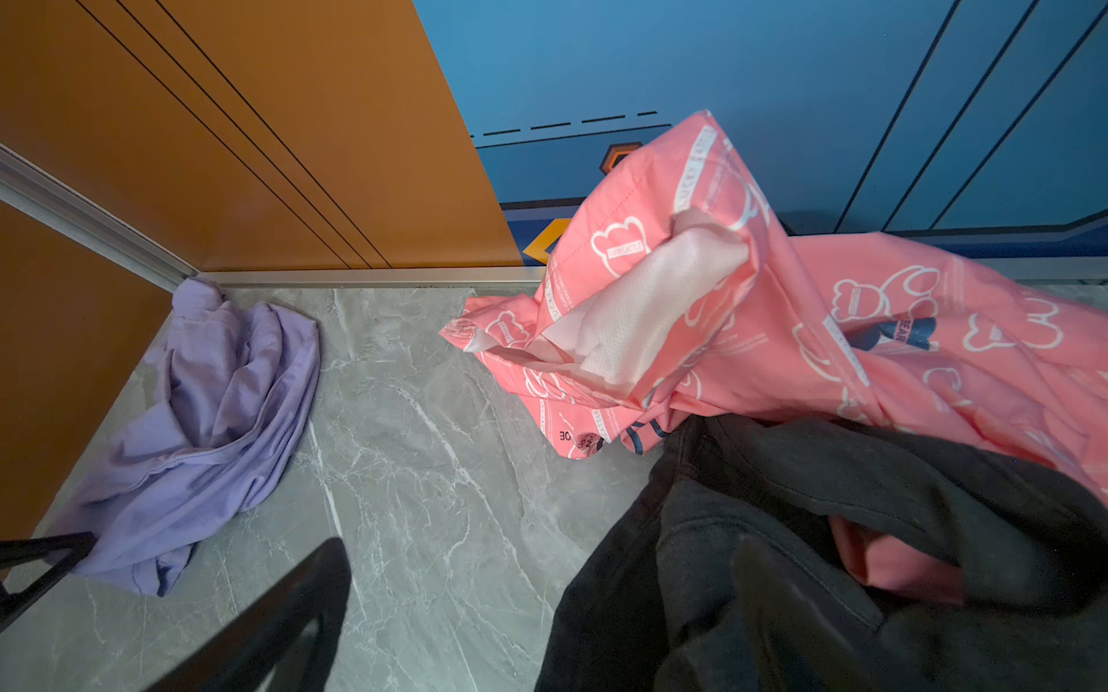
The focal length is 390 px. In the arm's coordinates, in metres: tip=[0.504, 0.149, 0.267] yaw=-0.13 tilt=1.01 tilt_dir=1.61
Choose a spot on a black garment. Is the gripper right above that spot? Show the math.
Black garment: at (648, 618)
Going straight down, the gripper lands at: (602, 565)
Offset right in the picture: about 0.020 m
Offset up in the picture: about -0.021 m
Picture right, in the arm's axes = (cos(yaw), sin(yaw)) = (cos(-0.13), sin(-0.13)) = (0.992, -0.130)
Picture up, in the arm's axes = (-sin(yaw), cos(yaw)) = (0.130, 0.992)
Move = offset right * picture right + offset up * picture up = 0.020 * (0.992, -0.130) + (-0.021) * (0.130, 0.992) = (0.017, -0.023) m
Goal = tip + move = (0.504, 0.149) + (0.017, -0.023) = (0.521, 0.126) m
Length of the move = sqrt(0.017^2 + (-0.023)^2) = 0.029 m
Lined up (within 0.02 m)? 0.029 >= 0.02, so no
